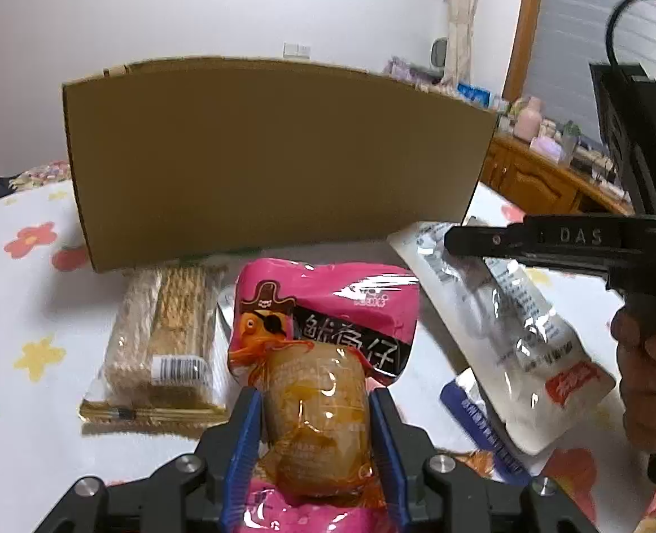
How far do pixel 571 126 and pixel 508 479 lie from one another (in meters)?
1.768

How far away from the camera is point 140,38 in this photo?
1367 millimetres

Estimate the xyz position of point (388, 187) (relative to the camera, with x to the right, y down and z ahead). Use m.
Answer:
(0.044, -0.058, 0.245)

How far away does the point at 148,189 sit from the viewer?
0.573ft

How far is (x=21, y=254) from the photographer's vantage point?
0.623 ft

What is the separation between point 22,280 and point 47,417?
0.121 m

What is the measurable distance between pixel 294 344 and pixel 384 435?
0.148 feet

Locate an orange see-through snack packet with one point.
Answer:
[316,442]

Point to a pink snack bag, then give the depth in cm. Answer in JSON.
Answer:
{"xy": [353, 295], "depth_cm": 13.0}

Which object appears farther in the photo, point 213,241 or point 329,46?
point 329,46

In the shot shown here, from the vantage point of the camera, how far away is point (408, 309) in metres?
0.129

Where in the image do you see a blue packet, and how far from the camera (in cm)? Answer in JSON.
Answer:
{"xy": [472, 414], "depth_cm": 14.2}

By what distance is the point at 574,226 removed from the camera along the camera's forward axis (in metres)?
0.119

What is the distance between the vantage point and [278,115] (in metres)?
0.181

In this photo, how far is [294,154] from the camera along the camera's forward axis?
0.201m

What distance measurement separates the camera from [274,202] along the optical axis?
0.216 metres

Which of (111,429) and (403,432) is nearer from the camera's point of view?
(403,432)

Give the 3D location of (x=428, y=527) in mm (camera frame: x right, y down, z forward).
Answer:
(23, 56, 57)

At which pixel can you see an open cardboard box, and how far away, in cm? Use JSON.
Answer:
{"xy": [275, 159], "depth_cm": 19.7}

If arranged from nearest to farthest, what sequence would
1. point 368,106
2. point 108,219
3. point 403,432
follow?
1. point 403,432
2. point 108,219
3. point 368,106

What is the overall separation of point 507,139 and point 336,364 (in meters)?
1.659
